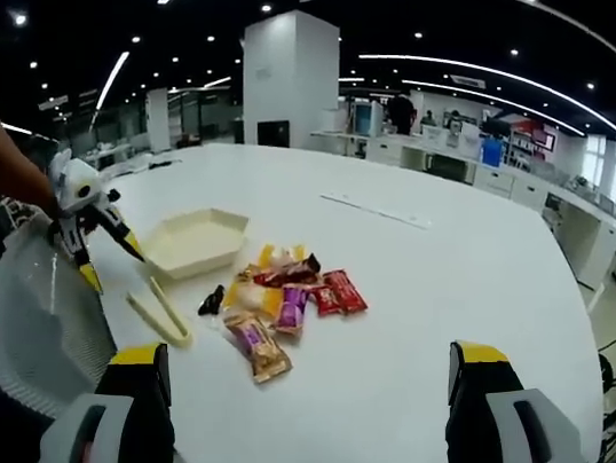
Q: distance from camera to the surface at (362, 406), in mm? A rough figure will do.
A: about 177 mm
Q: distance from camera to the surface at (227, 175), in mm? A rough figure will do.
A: about 884 mm
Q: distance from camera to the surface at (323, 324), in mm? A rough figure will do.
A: about 271 mm
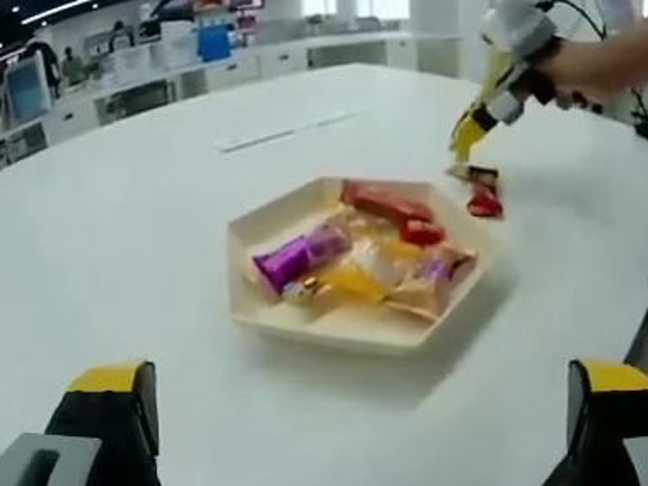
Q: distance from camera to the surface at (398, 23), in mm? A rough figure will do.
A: about 4348 mm
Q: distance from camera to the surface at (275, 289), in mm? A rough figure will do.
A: about 268 mm
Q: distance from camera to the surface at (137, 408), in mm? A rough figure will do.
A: about 77 mm
